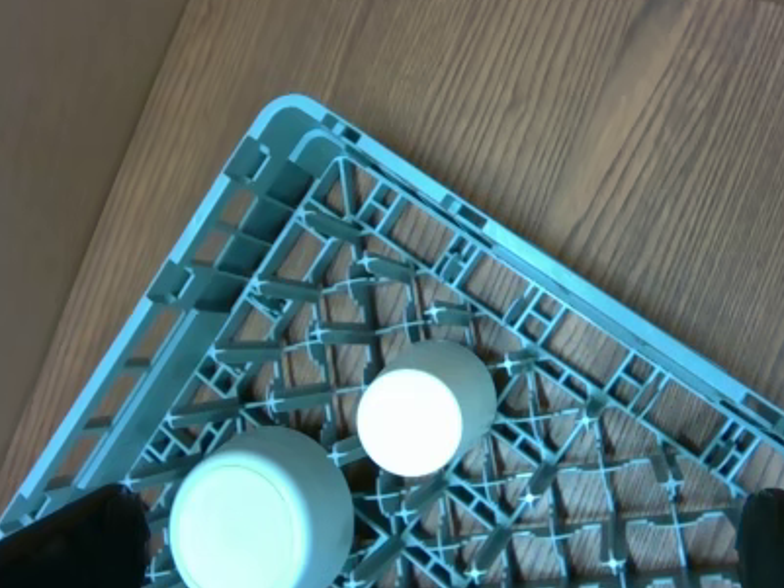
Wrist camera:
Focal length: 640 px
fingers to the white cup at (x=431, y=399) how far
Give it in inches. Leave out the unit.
9.3
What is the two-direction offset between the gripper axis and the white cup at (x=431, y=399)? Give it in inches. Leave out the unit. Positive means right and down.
[-0.2, 4.7]
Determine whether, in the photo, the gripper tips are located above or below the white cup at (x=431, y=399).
below
